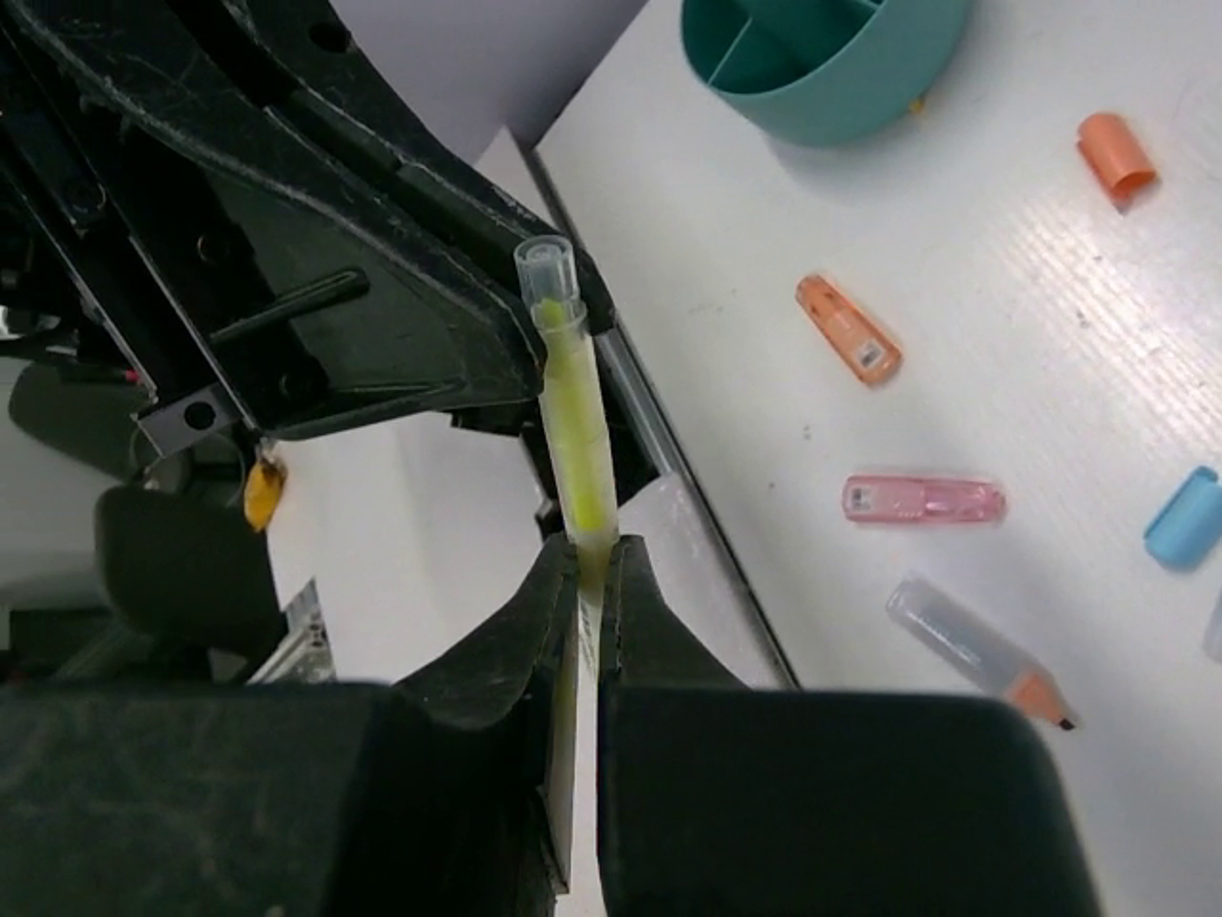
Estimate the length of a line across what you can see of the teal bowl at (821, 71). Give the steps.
True size ≈ 13.7 cm
Edge pixels: (695, 73), (938, 73)
Size in the image = 938 - 695 = 243 px
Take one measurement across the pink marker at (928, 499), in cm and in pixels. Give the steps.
True size ≈ 8.4 cm
Edge pixels: (842, 499), (1003, 499)
Size in the image = 1003 - 842 = 161 px
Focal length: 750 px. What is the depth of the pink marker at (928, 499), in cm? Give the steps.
Depth = focal length * true size / size in the image = 750 * 8.4 / 161 = 39.1 cm
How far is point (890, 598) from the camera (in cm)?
41.6
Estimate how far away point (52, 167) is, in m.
0.135
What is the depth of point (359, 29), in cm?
59.4
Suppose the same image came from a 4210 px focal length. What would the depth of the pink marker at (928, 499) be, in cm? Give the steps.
Depth = focal length * true size / size in the image = 4210 * 8.4 / 161 = 219.7 cm
